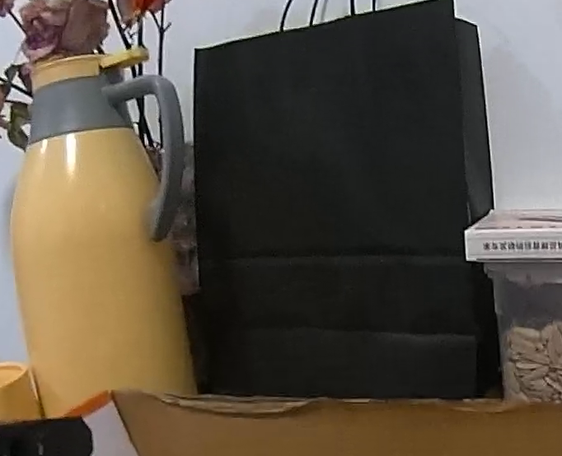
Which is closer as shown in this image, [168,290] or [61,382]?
[61,382]

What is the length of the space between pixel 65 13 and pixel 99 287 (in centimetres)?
25.3

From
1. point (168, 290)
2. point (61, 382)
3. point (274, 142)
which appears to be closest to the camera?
point (61, 382)

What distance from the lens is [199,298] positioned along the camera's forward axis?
0.578 m

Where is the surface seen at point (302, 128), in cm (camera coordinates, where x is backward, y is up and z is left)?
(-51.9, 8.5, -1.6)

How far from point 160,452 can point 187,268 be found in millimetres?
229

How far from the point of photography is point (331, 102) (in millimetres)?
502

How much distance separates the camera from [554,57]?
0.511 m

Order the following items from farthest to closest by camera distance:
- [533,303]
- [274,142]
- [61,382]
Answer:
1. [274,142]
2. [61,382]
3. [533,303]

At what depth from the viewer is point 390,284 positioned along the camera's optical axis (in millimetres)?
481

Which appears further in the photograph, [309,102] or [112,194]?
[309,102]

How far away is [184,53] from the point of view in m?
0.690

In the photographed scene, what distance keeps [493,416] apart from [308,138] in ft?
0.977

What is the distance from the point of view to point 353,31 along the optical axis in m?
0.486

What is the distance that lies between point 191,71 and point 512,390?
19.08 inches

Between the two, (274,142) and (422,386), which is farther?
(274,142)

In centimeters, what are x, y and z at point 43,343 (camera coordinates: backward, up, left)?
(-45.8, -8.2, 19.2)

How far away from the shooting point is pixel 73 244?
1.472 ft

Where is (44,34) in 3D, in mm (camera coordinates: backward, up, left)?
(-506, 181, 215)

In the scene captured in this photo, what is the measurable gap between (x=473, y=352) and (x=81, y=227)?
0.314m

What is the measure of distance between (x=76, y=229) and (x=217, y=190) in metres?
0.154

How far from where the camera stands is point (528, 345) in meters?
0.417

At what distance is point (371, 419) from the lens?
0.315m
